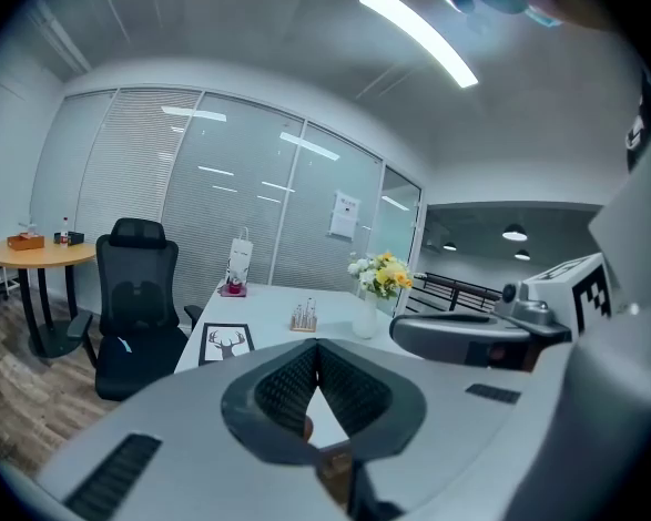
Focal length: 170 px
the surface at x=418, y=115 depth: 217.1 centimeters
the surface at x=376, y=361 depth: 7.3 centimeters
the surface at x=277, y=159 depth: 144.5 centimeters
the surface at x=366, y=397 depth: 6.4 centimeters
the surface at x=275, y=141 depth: 140.3 centimeters
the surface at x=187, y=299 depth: 128.2 centimeters
